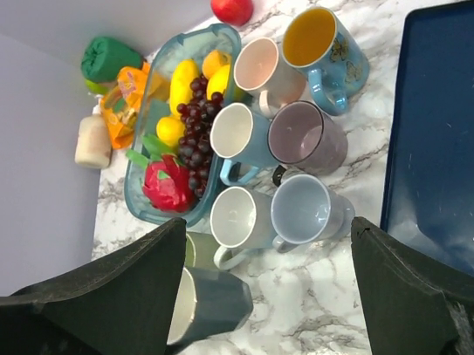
Compared with the fingertips, the pale blue mug seen at (239, 129) sits off to the side by 0.055m to the left.
The lateral move that lines the hand up with the dark purple-grey mug seen at (305, 140) is 0.047m to the right.
The camera's distance to the pale blue mug seen at (239, 129) comes out to 0.520m.
The left-right offset of the dark blue tray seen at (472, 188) with respect to the end effector is 0.233m to the right.
To be level with the dark purple-grey mug seen at (305, 140), the gripper must still advance 0.317m.
